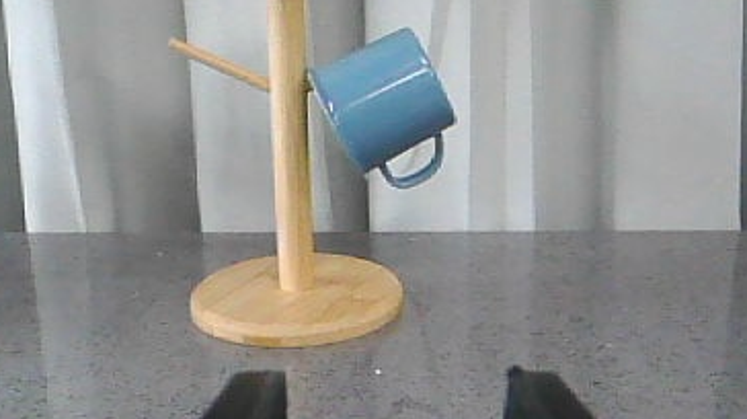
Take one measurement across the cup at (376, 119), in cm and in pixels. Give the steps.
True span: about 6.7 cm
Edges: (339, 138), (442, 87)
Span in the image = sqrt((442 - 339)^2 + (138 - 87)^2) = 115 px
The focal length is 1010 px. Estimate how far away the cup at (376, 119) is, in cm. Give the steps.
Distance from the camera = focal length * true span / span in the image = 1010 * 6.7 / 115 = 58.8 cm
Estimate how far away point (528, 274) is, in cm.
68.2
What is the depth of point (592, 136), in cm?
77.2
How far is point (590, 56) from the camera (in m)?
0.754
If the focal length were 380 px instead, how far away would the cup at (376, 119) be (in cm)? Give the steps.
Distance from the camera = focal length * true span / span in the image = 380 * 6.7 / 115 = 22.1 cm
